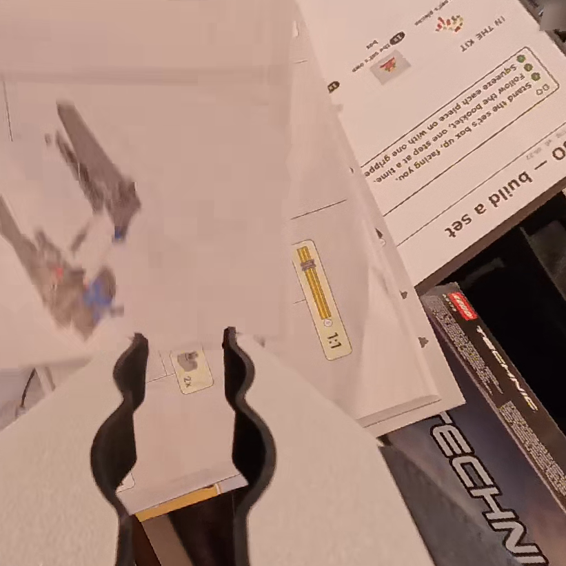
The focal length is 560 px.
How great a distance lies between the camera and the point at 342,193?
0.324 meters

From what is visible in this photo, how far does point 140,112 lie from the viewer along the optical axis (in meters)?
0.249

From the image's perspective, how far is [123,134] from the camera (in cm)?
24.7

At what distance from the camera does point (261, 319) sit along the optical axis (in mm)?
269

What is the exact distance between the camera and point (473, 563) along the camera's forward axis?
74 millimetres

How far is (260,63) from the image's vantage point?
258 millimetres

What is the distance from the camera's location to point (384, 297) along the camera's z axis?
1.041 feet

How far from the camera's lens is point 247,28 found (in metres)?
0.256

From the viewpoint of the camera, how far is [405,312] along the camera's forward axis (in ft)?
1.045
